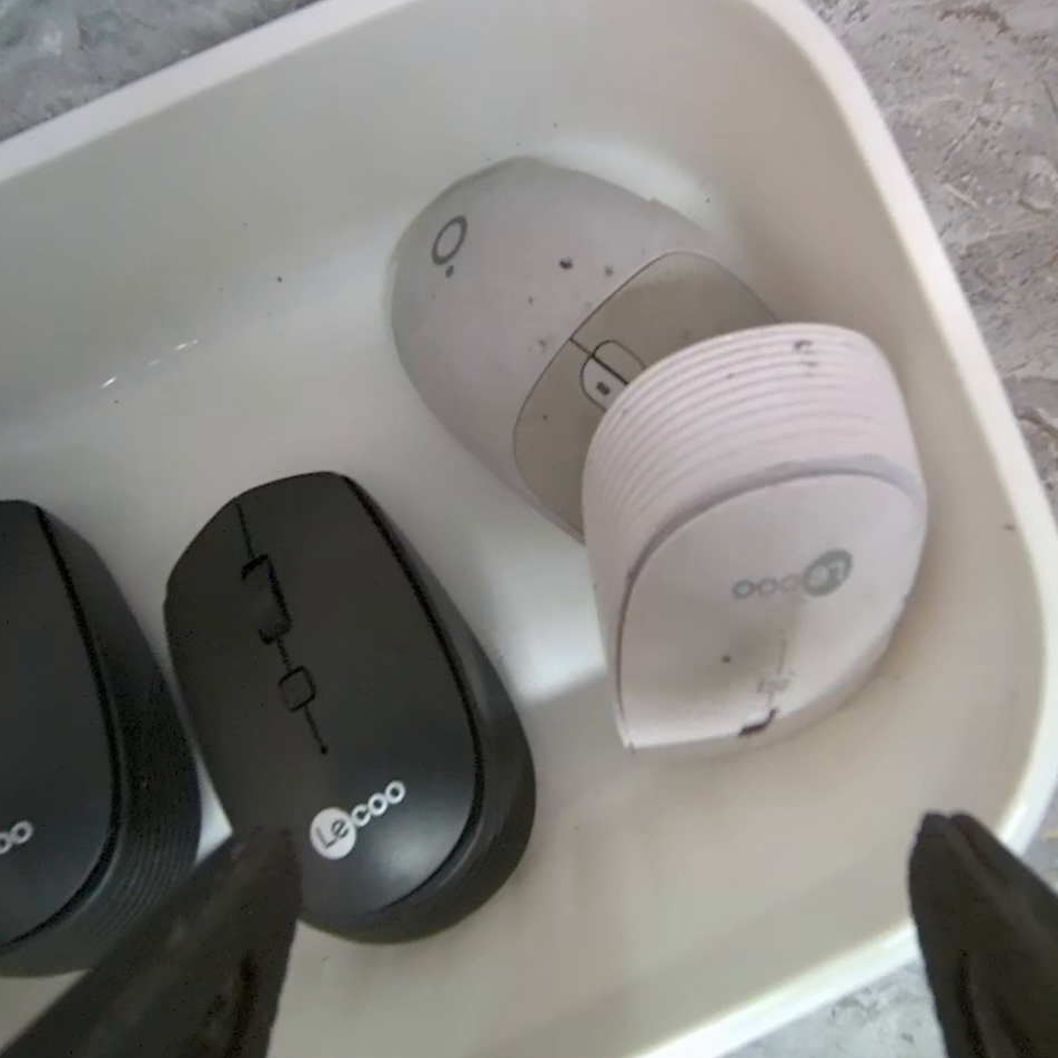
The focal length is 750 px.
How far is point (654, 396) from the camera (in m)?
0.118
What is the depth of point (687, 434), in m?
0.113
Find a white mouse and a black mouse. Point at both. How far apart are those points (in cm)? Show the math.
White mouse: pixel (560, 280), depth: about 14.3 cm
Black mouse: pixel (360, 737), depth: about 14.8 cm
Gap across the image: about 9.3 cm
Depth gap = 14.8 - 14.3 = 0.5 cm
Distance = sqrt(gap across the image^2 + depth gap^2) = sqrt(9.3^2 + 0.5^2) = 9.3 cm
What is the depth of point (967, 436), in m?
0.117
